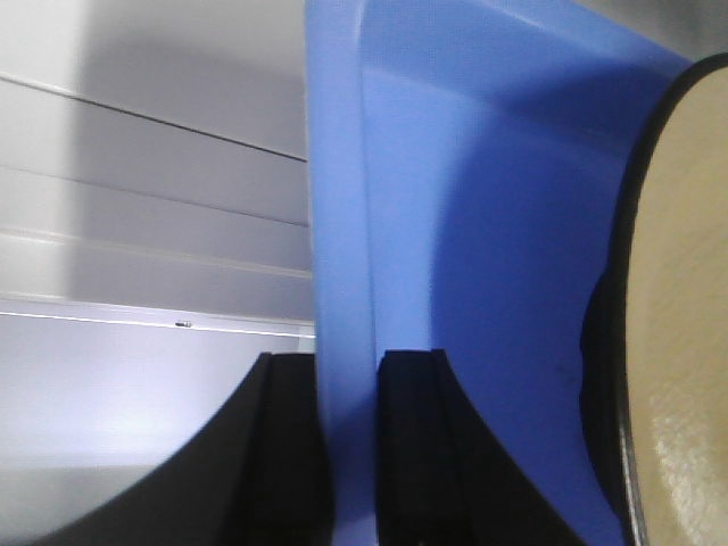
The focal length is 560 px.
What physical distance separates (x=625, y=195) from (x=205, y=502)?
124 mm

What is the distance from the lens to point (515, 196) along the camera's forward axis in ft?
0.635

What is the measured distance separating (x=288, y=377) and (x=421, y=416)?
25mm

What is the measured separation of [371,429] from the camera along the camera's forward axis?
9.2cm

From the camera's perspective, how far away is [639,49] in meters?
0.180

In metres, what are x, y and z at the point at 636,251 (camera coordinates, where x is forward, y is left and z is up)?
(0.148, -0.075, -0.001)

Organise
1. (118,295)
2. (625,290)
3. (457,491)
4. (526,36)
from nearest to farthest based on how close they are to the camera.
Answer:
(457,491) → (625,290) → (526,36) → (118,295)

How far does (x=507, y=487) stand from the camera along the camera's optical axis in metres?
0.071

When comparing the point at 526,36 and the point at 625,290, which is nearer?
the point at 625,290

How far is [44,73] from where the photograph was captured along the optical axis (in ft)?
0.822

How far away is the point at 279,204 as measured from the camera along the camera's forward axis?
30.5 cm

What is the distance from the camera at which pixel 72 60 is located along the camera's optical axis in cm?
25.7

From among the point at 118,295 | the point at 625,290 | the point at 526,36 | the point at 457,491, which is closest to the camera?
the point at 457,491

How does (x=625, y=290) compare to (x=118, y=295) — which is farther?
(x=118, y=295)

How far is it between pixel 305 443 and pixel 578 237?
15.2 centimetres

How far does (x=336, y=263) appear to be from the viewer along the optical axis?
10.7 cm

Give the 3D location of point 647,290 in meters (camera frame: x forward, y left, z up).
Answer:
(0.166, -0.087, -0.013)

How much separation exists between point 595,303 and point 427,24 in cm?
8.8

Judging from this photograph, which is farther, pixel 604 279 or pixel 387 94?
pixel 387 94

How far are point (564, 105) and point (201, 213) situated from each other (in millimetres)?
175

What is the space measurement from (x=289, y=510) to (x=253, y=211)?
23.6 centimetres

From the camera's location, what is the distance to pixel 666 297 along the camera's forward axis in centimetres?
17.1

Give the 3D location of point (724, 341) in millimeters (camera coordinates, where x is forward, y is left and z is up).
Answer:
(183, -121, -31)
